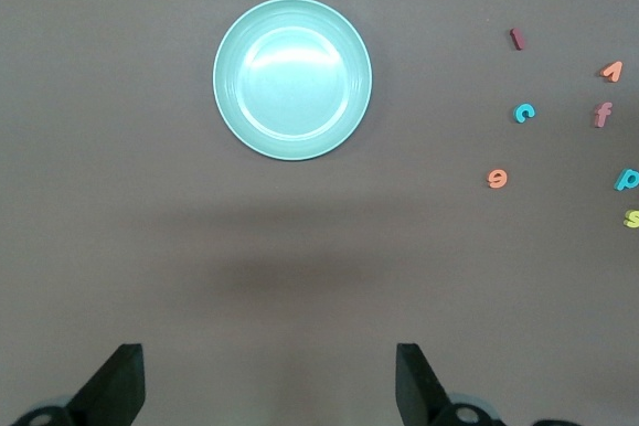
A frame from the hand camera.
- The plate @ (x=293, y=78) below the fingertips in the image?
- no
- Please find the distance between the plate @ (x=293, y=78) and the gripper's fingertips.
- 43 cm
